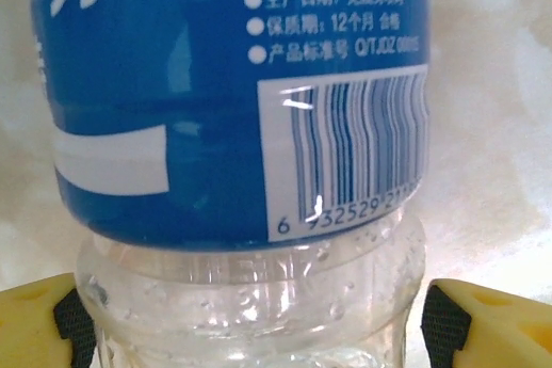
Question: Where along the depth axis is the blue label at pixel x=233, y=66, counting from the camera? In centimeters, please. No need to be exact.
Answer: Around 6 centimeters

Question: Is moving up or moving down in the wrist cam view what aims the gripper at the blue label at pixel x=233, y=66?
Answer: Up

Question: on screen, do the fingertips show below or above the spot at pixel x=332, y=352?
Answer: Above

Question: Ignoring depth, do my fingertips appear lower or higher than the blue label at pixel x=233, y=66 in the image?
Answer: Lower

